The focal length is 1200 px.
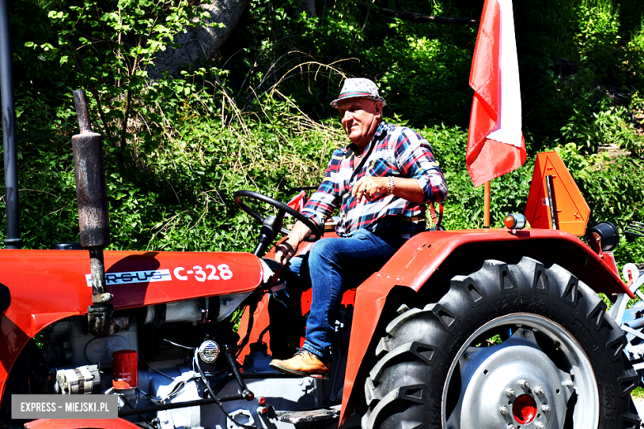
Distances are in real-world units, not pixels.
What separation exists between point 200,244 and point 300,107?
5428 mm

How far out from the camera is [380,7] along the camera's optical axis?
2095cm

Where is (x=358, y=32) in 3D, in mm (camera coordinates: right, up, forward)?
(510, 2524, 16703)

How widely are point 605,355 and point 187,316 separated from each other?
1.95 m

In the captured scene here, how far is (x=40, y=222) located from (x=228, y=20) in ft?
21.5

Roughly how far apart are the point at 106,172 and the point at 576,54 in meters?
11.5

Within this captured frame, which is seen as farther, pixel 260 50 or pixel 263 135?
pixel 260 50

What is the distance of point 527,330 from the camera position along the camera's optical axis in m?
5.57

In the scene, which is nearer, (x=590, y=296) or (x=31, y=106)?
(x=590, y=296)

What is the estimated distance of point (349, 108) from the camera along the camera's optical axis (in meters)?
6.36

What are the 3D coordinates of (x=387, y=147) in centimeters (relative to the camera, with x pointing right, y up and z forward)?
(33, 34, 612)

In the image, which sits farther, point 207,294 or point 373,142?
point 373,142

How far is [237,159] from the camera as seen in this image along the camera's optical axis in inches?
497

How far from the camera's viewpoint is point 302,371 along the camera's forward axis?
5164 millimetres

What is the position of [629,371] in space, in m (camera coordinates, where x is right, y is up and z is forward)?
(1.46, -0.74, 5.70)

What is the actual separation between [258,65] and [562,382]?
36.8 ft

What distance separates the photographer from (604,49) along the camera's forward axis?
20.6 meters

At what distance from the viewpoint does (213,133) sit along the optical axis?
1336 cm

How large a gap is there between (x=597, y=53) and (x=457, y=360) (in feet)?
53.8

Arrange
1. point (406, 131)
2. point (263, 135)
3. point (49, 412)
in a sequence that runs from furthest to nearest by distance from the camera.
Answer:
point (263, 135), point (406, 131), point (49, 412)

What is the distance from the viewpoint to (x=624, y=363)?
226 inches

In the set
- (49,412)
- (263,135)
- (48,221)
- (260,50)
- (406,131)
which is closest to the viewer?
(49,412)

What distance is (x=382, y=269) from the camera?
5.35 meters
